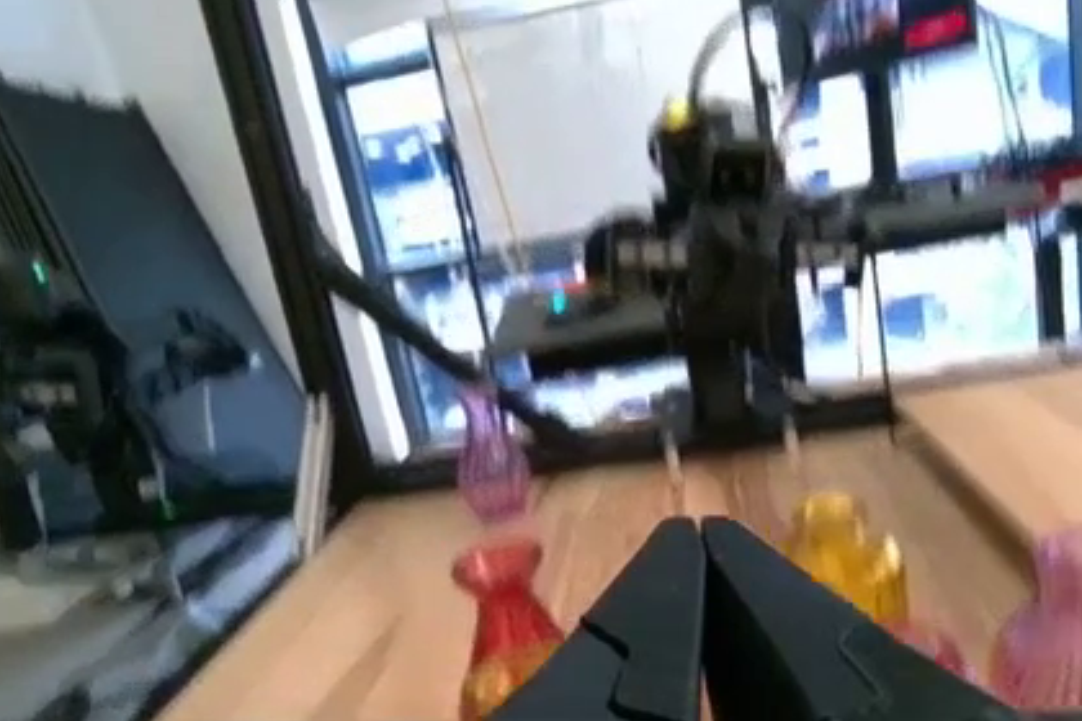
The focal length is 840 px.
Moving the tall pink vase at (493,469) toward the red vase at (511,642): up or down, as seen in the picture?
Down
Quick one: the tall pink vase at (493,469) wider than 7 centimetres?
No
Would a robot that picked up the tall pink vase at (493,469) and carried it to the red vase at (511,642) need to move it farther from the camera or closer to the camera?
Closer
